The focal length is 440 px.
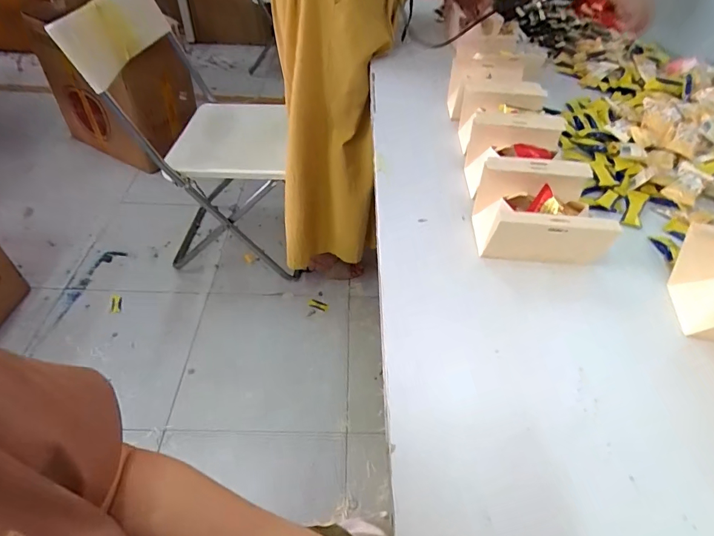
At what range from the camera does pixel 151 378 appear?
1.153 m

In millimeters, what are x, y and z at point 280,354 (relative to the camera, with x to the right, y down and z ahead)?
(-217, 245, 1237)

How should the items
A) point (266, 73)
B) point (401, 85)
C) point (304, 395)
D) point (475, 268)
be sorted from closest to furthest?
point (475, 268) → point (401, 85) → point (304, 395) → point (266, 73)

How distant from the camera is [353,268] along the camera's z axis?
4.634ft

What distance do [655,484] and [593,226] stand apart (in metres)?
0.235

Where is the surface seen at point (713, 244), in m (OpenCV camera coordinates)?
(0.385, -0.025, 0.471)

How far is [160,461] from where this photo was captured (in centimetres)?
33.4

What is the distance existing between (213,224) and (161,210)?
0.311 metres

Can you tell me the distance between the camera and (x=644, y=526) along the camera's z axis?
1.048 ft

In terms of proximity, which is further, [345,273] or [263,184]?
[345,273]

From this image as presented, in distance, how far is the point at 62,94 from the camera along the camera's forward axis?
5.349ft

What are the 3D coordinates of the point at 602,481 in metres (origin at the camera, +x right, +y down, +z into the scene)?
(0.192, 0.167, 0.341)

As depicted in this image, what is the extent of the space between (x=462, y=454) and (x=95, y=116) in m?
1.801

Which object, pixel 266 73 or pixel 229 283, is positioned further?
pixel 266 73

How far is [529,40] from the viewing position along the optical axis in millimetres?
1079

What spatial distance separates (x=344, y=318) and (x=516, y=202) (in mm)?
849

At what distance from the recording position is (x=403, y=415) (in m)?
0.375

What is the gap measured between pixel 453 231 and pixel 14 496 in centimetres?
46.5

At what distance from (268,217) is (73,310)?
66.5 centimetres

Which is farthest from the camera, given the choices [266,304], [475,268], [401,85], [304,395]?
[266,304]

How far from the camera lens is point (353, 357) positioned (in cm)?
121.4

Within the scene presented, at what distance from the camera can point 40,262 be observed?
4.606 ft

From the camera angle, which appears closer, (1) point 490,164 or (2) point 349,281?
(1) point 490,164
